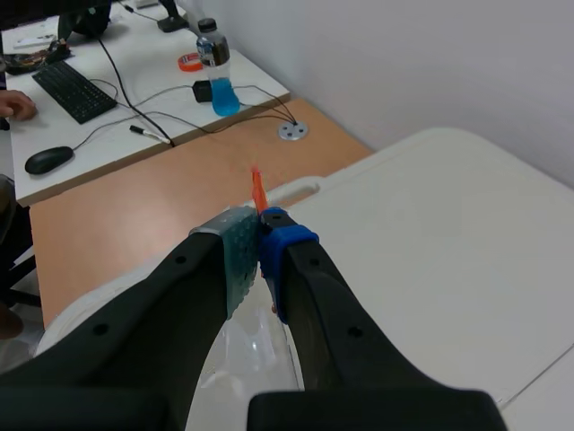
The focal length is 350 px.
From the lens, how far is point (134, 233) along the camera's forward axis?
67.8cm

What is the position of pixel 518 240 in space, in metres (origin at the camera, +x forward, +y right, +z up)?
(0.361, 0.235, -0.027)

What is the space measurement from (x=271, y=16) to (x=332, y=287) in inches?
37.42

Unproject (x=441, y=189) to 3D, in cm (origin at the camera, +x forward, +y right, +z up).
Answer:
(41.1, 17.5, 2.8)

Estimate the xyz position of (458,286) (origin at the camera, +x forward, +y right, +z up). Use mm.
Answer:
(332, 158, -70)

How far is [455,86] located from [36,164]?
34.60 inches

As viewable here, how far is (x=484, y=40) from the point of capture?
46.1 cm

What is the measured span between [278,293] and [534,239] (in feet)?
1.178

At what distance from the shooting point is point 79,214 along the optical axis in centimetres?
72.3

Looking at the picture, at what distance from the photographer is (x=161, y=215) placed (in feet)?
2.302

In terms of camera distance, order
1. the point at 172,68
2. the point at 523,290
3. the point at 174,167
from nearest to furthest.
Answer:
the point at 523,290
the point at 174,167
the point at 172,68

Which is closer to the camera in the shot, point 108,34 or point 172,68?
point 172,68

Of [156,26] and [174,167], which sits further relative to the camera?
[156,26]

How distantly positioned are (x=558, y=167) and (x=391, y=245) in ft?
0.923

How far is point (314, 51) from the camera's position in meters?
0.800

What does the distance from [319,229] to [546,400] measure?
24.0 cm

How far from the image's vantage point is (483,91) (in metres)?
0.498

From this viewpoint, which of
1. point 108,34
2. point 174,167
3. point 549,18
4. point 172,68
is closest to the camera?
point 549,18

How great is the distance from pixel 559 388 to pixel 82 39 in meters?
1.621

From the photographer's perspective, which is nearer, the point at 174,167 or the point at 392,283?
the point at 392,283

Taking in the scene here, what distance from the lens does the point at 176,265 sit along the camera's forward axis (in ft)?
0.284

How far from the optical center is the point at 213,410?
0.905 ft

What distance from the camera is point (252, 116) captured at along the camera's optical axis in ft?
2.984
